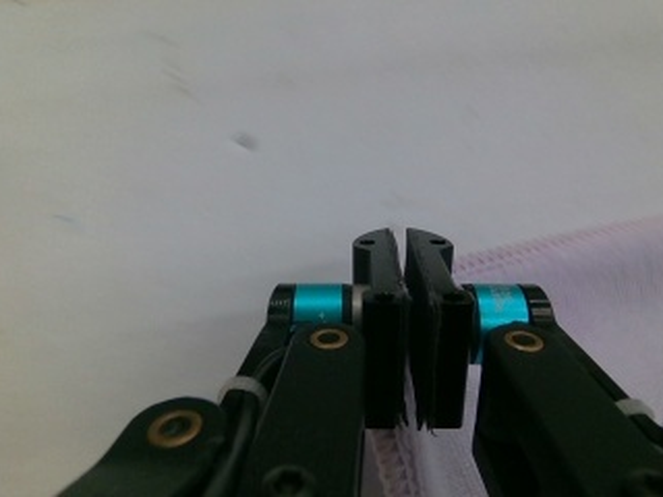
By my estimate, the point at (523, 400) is 2.3 in from the camera.
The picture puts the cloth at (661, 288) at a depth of 5.1 in.
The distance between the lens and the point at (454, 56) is 7.2 in.
